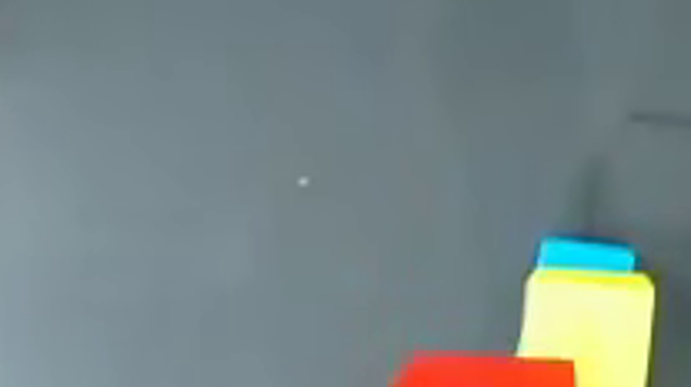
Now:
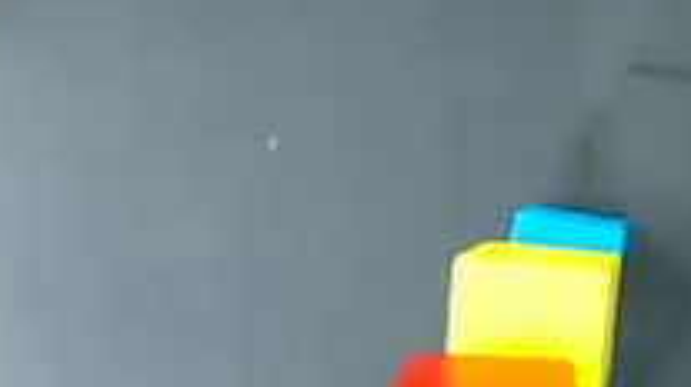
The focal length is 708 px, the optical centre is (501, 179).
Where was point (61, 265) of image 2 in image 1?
[72, 297]
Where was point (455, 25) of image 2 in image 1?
[467, 74]
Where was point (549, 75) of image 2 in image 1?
[553, 119]
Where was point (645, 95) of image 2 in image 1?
[639, 137]
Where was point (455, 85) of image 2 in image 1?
[468, 128]
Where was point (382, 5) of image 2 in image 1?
[398, 54]
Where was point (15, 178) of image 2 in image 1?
[19, 212]
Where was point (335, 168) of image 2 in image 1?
[355, 204]
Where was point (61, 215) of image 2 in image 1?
[71, 248]
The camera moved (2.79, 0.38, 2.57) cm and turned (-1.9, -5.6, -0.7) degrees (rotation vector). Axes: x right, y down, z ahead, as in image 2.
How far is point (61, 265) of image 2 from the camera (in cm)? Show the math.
In image 1: (72, 297)
Lens distortion: too large to triangulate
Depth by eye: about 27.0 cm
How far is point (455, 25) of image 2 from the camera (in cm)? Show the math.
In image 1: (467, 74)
Lens distortion: small
Without the rotation = (467, 74) rotated by (1.9, 5.6, 0.7) degrees = (538, 50)
Disparity in x = 538 - 455 = 83 px
Pixels from centre = 538 - 501 = 37 px
Depth = (focal length * move right - pixels from centre * move ahead) / disparity = (708 * 2.79 - 37 * 2.57) / 83 = (1975.32 - 95.09) / 83 = 1880.23 / 83 = 22.7 cm
